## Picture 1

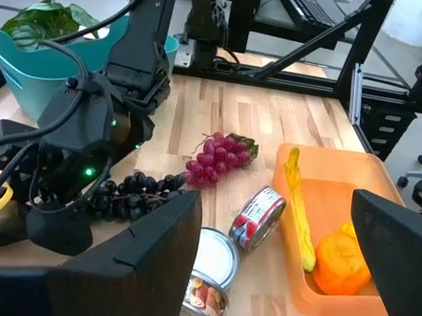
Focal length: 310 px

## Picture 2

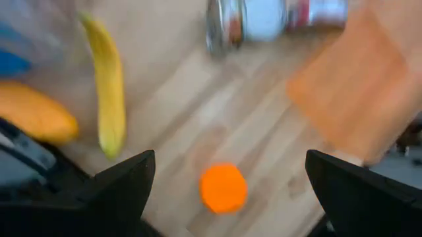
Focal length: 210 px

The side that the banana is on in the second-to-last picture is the right.
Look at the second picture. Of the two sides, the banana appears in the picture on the left.
